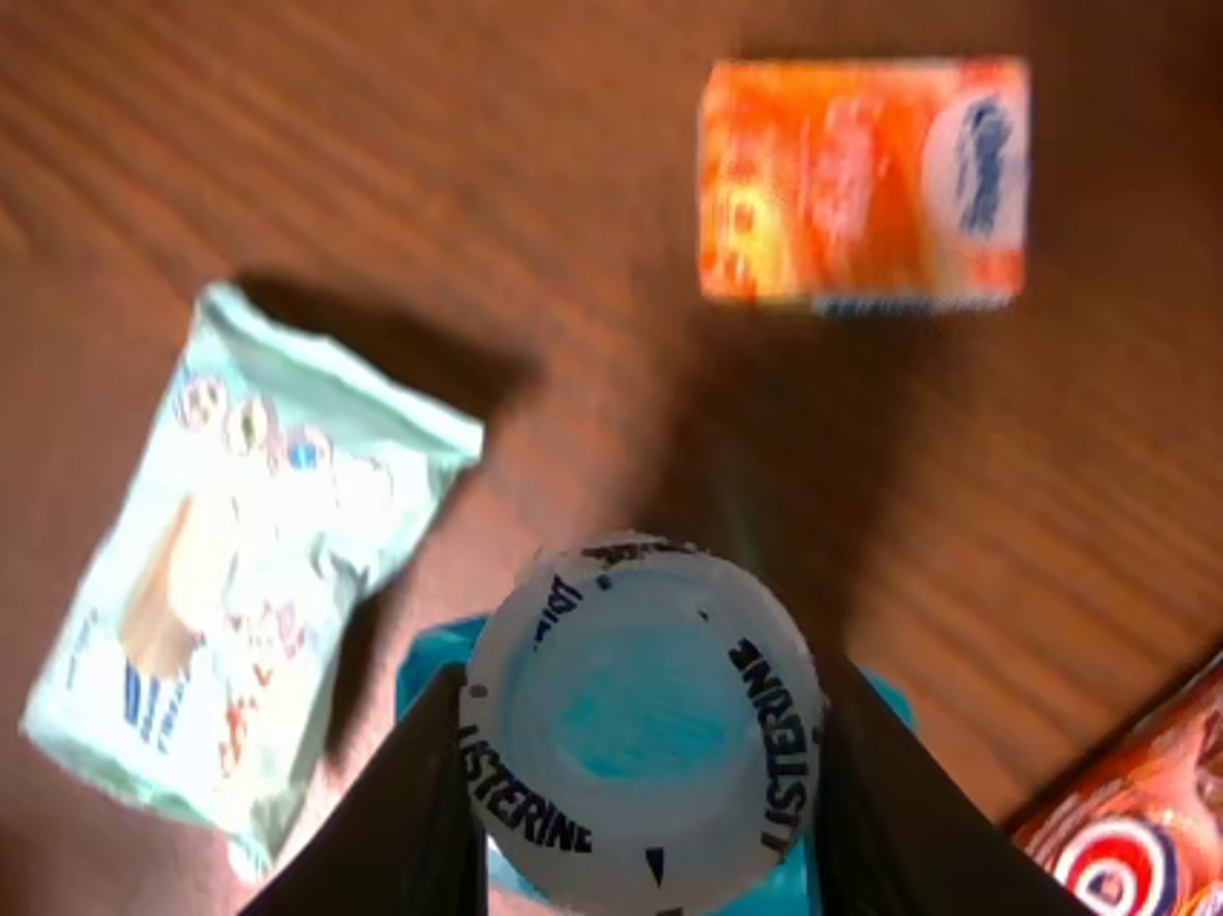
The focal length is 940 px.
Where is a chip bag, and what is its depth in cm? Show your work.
Location: (302, 458)
Edges: (126, 798), (350, 355)
Apparent size = sqrt((350 - 126)**2 + (798 - 355)**2) = 496 px
Actual size ~ 11.9 cm
Depth = focal length * actual size / apparent size = 940 * 11.9 / 496 = 22.6 cm
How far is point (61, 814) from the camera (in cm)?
24.8
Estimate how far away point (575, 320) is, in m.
0.24
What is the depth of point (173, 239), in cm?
24.8
